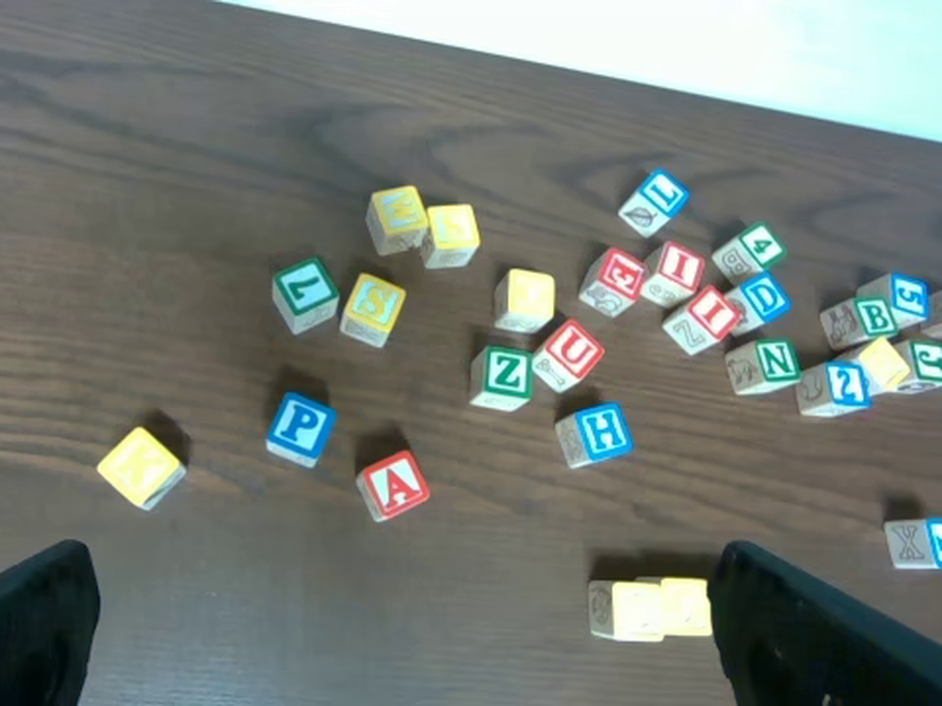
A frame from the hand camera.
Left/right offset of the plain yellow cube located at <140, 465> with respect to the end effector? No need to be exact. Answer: left 13 centimetres
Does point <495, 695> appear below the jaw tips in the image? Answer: yes
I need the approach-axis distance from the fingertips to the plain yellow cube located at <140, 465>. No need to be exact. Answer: around 20 centimetres
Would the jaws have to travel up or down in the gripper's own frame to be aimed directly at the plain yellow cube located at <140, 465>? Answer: down
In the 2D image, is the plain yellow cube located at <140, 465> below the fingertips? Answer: no
